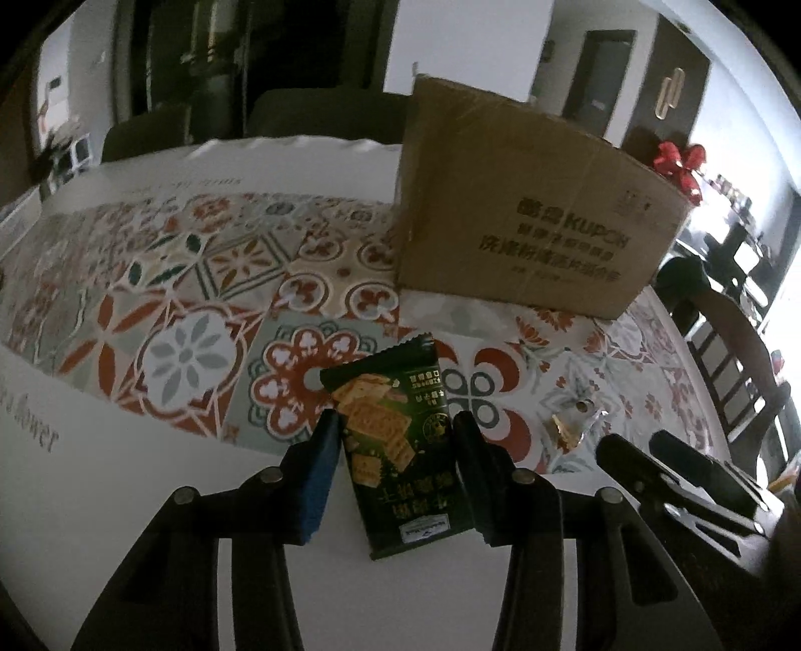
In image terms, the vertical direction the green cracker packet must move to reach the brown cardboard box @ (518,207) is up.
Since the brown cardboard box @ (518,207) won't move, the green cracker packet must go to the right in the image to meet it.
